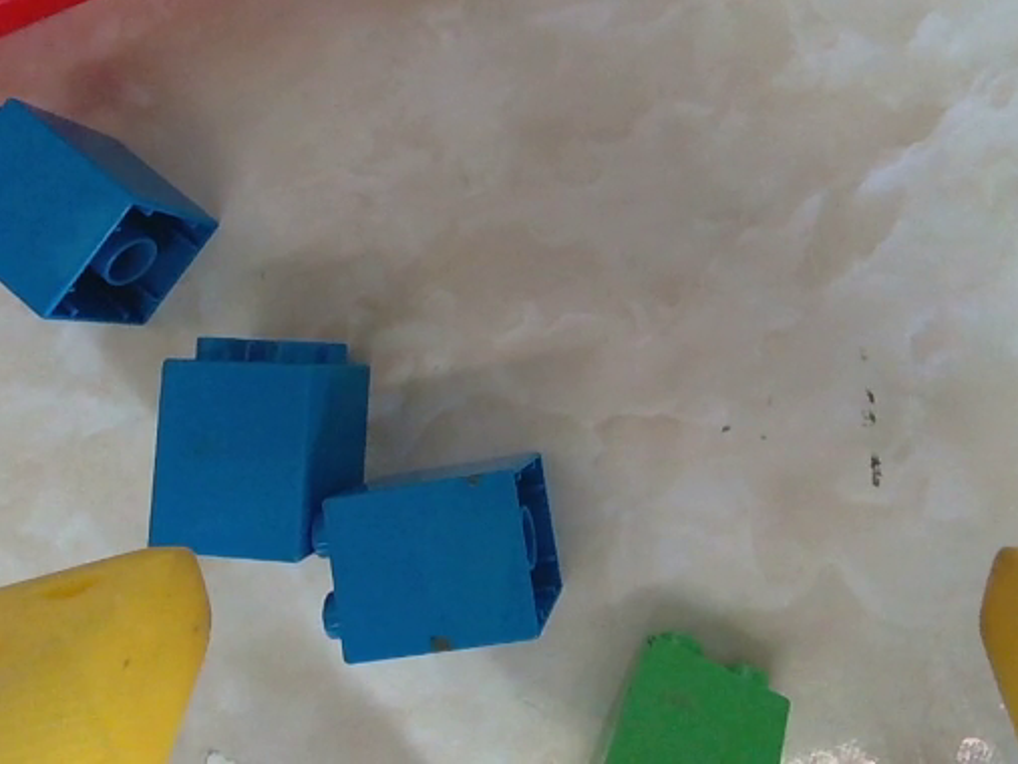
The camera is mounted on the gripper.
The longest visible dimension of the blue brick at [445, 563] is 5 cm.
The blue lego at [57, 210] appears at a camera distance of 16 cm.
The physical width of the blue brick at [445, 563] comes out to 3 cm.
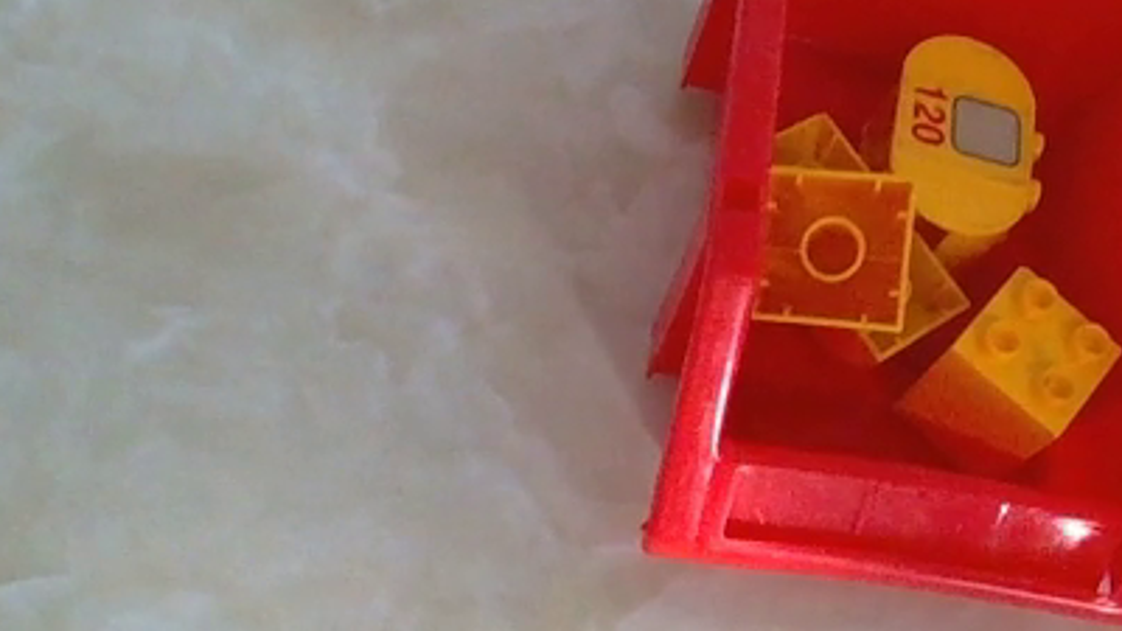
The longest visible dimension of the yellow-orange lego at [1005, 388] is 4 cm.
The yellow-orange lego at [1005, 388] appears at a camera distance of 25 cm.
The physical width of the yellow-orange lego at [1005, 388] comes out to 3 cm.
